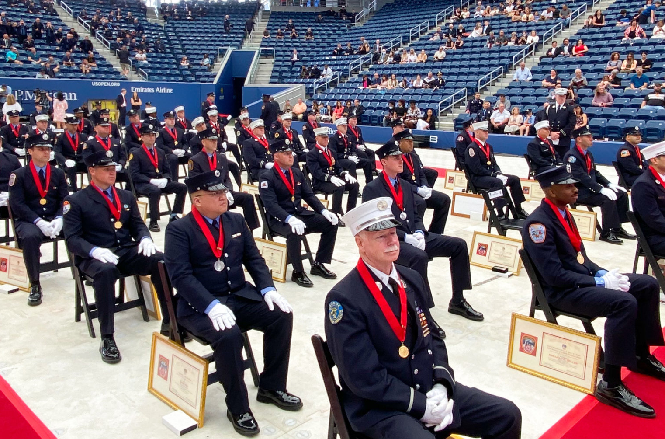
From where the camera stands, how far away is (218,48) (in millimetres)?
30998

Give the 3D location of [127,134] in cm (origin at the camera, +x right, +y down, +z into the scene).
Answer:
(-458, -192, 1310)

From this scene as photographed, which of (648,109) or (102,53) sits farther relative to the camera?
(102,53)

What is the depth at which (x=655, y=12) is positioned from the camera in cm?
1906

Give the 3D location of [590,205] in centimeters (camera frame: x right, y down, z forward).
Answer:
(357, -20, 817)

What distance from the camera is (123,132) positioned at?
16371mm

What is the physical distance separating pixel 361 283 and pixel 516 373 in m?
2.18

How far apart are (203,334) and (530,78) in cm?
1823

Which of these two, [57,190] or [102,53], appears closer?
[57,190]

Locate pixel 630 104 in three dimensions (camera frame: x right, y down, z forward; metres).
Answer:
(8.08, -3.13, 15.91)

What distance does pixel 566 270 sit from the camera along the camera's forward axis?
167 inches

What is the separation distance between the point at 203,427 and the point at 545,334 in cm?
248

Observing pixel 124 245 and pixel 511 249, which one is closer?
pixel 124 245

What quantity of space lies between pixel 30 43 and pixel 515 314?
84.3 ft

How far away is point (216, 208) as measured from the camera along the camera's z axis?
4148 mm

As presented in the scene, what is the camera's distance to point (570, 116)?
38.1 feet

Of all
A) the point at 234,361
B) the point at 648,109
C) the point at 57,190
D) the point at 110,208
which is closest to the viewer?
the point at 234,361

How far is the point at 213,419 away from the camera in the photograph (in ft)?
12.6

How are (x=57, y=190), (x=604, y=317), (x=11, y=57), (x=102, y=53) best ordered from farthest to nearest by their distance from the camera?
(x=102, y=53) > (x=11, y=57) > (x=57, y=190) > (x=604, y=317)

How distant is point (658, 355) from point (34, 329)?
5226 mm

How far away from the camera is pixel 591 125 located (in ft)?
52.1

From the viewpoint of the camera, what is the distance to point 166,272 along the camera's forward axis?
4049 mm

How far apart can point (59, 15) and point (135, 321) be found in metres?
28.1
